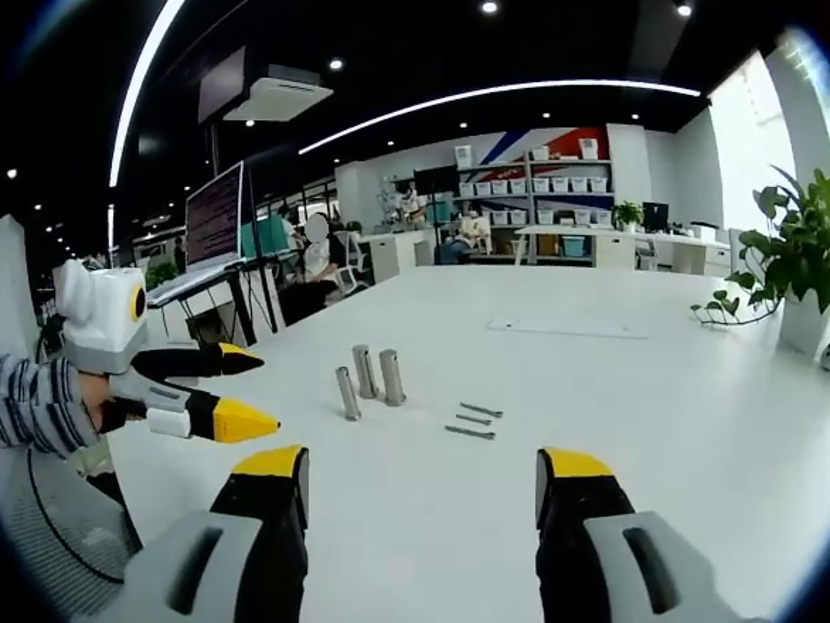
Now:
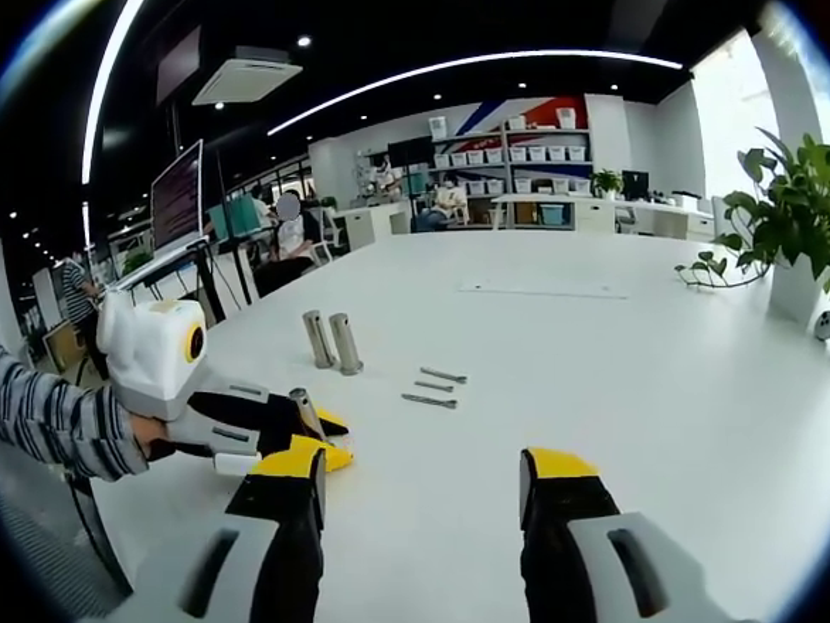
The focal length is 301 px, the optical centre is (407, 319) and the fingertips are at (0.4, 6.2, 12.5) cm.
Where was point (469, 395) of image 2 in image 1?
[505, 428]
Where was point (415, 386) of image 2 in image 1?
[456, 418]
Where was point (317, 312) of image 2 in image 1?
[367, 346]
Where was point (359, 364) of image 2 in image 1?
[402, 396]
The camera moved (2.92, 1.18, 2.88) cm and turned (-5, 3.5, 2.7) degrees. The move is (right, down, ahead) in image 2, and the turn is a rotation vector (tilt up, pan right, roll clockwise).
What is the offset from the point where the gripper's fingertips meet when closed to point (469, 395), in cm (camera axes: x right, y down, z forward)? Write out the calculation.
Match in image 1: (505, 428)
Lens distortion: too large to triangulate
Depth ≈ 25.7 cm
Right of the camera ≈ 5.5 cm
Down from the camera ≈ 6.8 cm
From the fingertips = (right, down, depth) - fingertips = (5.5, 6.8, 25.7) - (0.4, 6.2, 12.5) = (5.1, 0.6, 13.2) cm
Would the fingertips close on that exact spot? no
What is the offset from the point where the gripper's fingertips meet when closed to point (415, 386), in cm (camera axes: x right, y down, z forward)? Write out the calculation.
Match in image 1: (456, 418)
Lens distortion: too large to triangulate
Depth ≈ 28.1 cm
Right of the camera = (x - centre x) × depth / focal length = (415 - 407) × 28.1 / 301 = 0.7 cm
Down from the camera = (y - centre y) × depth / focal length = (386 - 319) × 28.1 / 301 = 6.3 cm
From the fingertips = (right, down, depth) - fingertips = (0.7, 6.3, 28.1) - (0.4, 6.2, 12.5) = (0.3, 0.1, 15.6) cm
Would the fingertips close on that exact spot? no
